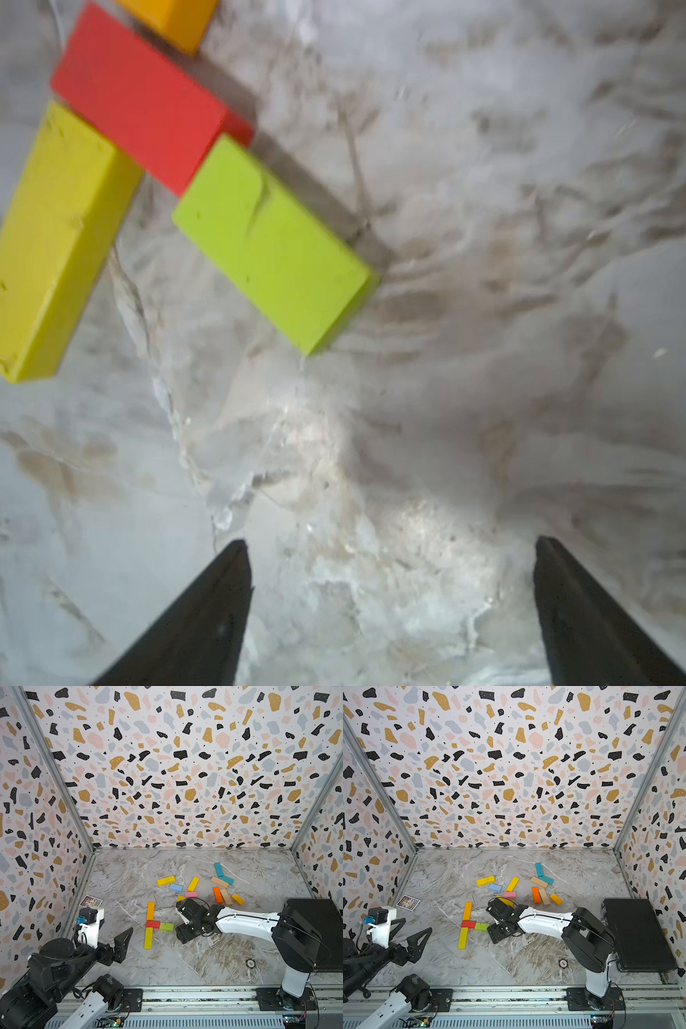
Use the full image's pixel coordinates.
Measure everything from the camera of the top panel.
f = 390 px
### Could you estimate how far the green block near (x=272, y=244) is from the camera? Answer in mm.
About 113 millimeters

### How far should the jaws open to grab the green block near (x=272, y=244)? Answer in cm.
About 3.1 centimeters

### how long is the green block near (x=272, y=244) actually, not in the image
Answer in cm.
About 6.1 centimeters

